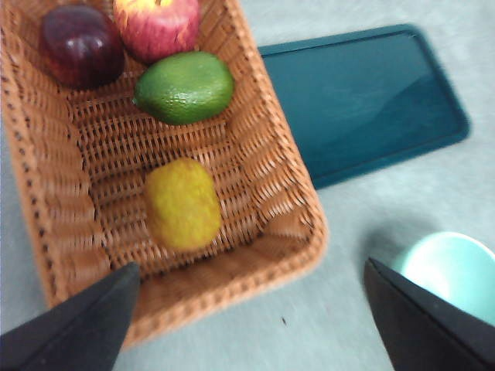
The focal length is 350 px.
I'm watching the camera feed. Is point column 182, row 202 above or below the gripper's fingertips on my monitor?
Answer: Above.
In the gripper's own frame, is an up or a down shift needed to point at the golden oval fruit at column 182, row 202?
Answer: Down.
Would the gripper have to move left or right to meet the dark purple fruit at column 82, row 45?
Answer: Left.
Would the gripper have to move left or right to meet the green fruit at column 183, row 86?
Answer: Left.
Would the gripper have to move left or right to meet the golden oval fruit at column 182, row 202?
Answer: Left.
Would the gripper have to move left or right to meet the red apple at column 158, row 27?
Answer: Left.
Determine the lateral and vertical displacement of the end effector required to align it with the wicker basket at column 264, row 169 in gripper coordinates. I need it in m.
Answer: 0.01 meters right, 0.02 meters down.
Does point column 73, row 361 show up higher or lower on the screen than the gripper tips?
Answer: Lower.
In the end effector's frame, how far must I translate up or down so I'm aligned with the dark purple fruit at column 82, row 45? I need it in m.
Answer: 0.08 meters up.
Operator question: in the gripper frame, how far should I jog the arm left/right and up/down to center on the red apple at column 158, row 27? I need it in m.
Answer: 0.07 meters left, 0.09 meters up.
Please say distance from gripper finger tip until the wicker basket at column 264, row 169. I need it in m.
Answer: About 0.19 meters.
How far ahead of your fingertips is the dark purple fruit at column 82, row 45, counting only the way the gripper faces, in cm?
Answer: About 18 centimeters.
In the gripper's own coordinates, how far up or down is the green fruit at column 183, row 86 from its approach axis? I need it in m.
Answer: 0.05 meters up.
